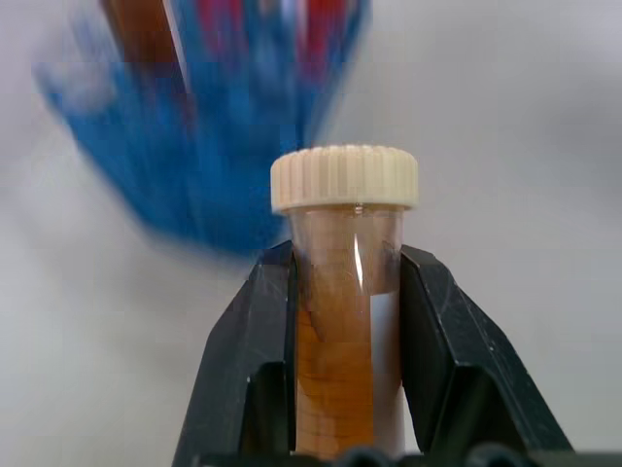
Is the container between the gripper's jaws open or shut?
It is shut, with its cap on.
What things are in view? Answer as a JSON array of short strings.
["clear tube with a cream cap", "black gripper jaws", "blurry blue object holding brown and red items", "pale surface"]
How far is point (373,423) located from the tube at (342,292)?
Just about 29 mm.
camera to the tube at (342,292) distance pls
Roughly 79 mm.
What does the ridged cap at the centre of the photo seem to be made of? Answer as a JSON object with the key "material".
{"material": "plastic"}
